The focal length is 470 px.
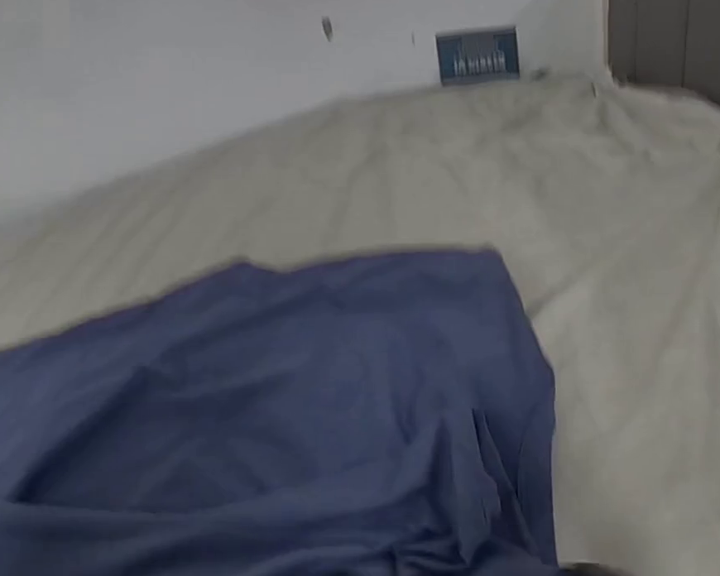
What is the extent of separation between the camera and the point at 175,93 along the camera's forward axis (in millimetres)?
1003

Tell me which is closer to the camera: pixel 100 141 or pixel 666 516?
pixel 666 516

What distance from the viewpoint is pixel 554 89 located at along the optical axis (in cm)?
73.4

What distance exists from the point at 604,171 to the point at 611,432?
32.6cm

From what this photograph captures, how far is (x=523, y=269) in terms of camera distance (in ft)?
1.124

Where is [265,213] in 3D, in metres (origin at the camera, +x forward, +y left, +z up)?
(0.551, 0.112, 0.088)

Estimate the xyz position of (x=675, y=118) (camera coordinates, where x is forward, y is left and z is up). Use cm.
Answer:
(51.7, -40.7, 25.1)

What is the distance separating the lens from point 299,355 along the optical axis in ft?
1.032

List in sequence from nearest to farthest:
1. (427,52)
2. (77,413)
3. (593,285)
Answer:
1. (593,285)
2. (77,413)
3. (427,52)

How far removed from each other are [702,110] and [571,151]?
214 millimetres

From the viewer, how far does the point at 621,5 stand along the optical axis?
71.6cm

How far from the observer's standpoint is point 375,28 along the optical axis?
37.01 inches

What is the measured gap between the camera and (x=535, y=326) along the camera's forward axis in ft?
0.958

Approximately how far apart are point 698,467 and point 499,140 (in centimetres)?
47.4

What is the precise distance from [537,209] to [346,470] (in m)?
0.296

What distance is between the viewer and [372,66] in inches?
38.74

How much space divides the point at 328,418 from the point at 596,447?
0.507 ft

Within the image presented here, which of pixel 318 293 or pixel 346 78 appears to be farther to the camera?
pixel 346 78

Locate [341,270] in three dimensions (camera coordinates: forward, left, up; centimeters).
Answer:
(37.8, 1.5, 1.4)

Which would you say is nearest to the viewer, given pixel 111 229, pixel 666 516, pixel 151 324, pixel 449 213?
pixel 666 516

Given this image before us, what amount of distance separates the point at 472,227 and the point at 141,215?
20.94 inches

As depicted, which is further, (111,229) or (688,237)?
(111,229)

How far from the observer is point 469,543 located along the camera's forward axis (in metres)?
0.179
